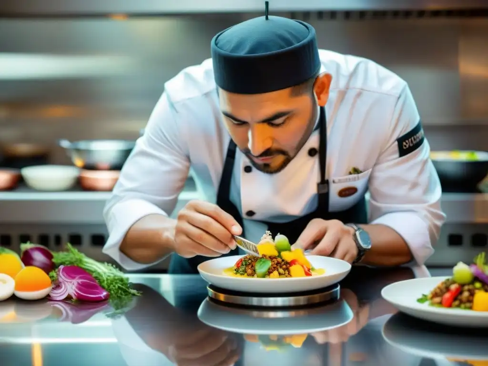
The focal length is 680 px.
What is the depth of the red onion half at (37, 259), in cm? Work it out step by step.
Endpoints: (21, 253), (54, 265)
Real size: about 9.1 cm
Size in pixels = sqrt((54 - 21)^2 + (265 - 253)^2) = 35 px
Depth = focal length * real size / size in pixels = 680 * 9.1 / 35 = 176.8 cm
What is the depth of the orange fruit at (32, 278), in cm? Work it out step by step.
Endpoints: (14, 279), (50, 279)
Real size: about 8.3 cm
Size in pixels = 50 - 14 = 36 px
Depth = focal length * real size / size in pixels = 680 * 8.3 / 36 = 156.8 cm
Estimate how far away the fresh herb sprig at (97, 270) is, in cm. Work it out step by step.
Endpoints: (66, 244), (138, 295)
Real size: about 21.7 cm
Size in pixels = sqrt((138 - 66)^2 + (295 - 244)^2) = 88 px
Depth = focal length * real size / size in pixels = 680 * 21.7 / 88 = 167.7 cm
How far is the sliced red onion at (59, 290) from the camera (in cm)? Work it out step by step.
Endpoints: (49, 293), (68, 293)
Real size: about 4.6 cm
Size in pixels = 68 - 49 = 19 px
Depth = focal length * real size / size in pixels = 680 * 4.6 / 19 = 164.6 cm
